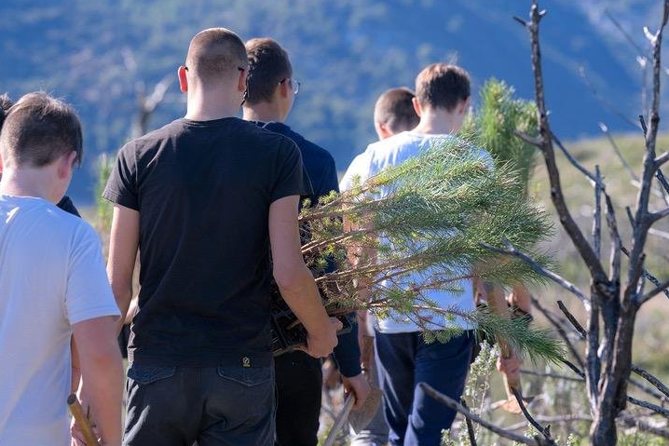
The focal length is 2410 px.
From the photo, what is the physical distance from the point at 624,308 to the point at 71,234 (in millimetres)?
1478

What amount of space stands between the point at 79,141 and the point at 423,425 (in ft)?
10.8

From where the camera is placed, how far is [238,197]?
7.43 meters

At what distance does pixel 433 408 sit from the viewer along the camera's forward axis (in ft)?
31.7

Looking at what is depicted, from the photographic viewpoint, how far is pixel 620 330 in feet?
20.9

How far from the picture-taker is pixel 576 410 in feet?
56.0

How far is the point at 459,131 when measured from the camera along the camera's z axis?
10.7 meters

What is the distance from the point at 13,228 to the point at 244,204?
4.53ft

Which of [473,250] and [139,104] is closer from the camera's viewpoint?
[473,250]

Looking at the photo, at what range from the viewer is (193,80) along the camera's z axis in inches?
305

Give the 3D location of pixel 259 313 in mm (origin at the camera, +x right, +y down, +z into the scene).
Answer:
(-239, 288, 7680)

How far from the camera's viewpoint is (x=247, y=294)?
7630mm

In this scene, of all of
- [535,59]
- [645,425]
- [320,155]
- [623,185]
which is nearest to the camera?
[535,59]

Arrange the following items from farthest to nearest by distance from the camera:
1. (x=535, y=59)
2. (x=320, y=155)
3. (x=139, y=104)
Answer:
1. (x=139, y=104)
2. (x=320, y=155)
3. (x=535, y=59)

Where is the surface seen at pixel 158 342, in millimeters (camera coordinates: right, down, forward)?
(-547, 371, 7500)

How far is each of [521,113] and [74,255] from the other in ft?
18.7

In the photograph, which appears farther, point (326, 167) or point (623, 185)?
point (623, 185)

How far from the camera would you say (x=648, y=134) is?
6375mm

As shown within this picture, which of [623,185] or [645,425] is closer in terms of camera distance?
[645,425]

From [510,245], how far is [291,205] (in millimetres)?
719

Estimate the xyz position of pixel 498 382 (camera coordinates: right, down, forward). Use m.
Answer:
(2.62, 2.55, 38.62)

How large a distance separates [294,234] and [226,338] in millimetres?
388

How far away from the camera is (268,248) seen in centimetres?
780
